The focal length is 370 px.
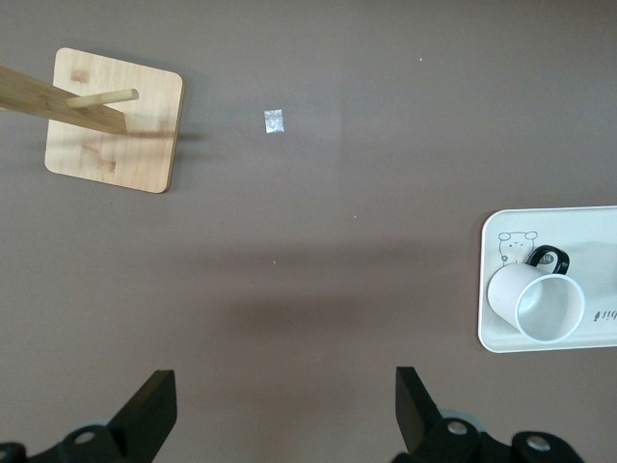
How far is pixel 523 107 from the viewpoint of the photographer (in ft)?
1.709

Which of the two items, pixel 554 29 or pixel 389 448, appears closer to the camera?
pixel 554 29

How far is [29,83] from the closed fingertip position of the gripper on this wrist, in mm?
323

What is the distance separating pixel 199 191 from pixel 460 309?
41.8 centimetres

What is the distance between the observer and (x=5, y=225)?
0.505 m

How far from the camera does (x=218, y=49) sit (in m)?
0.487

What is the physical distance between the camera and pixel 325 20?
1.606 ft

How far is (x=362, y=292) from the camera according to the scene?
547 millimetres

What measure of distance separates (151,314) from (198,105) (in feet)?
0.984

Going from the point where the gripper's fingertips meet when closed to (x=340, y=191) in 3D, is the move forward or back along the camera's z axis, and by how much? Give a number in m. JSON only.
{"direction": "forward", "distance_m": 0.360}

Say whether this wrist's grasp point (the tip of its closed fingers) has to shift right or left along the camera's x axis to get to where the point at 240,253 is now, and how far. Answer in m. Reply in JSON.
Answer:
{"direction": "left", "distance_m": 0.090}

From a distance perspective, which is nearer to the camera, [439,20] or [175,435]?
[439,20]

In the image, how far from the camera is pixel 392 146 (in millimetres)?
519

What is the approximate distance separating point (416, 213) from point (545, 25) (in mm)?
307

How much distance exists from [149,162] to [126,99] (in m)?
0.165

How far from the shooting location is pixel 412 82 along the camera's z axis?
0.508 metres

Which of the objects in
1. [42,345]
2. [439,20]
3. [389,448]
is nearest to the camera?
[439,20]

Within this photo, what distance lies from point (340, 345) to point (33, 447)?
0.480m

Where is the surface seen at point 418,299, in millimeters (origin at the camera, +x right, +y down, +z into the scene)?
(159, 95, 554)

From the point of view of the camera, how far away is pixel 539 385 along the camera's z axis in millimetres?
587

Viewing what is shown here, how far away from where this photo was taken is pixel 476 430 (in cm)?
10.3

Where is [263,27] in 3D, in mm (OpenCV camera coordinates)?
(-63, -273, 486)

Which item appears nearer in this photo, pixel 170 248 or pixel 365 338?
pixel 170 248

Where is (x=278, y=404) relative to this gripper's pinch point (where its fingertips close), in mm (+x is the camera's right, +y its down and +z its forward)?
(-40, 194, 402)

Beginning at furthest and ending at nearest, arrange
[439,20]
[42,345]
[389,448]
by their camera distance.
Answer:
[389,448]
[42,345]
[439,20]

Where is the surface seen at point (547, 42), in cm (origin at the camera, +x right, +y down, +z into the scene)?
(32.4, -26.5, 51.0)

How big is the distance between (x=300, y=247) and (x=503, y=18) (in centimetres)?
41.7
